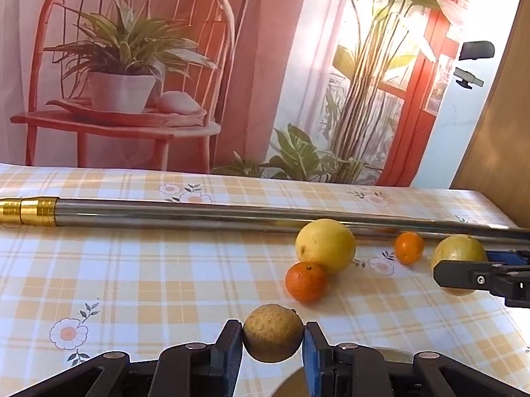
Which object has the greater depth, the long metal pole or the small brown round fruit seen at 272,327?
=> the long metal pole
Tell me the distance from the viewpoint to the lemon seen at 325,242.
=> 13.5 inches
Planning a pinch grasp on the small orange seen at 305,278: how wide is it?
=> 1.5 inches
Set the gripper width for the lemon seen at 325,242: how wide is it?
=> 2.3 inches
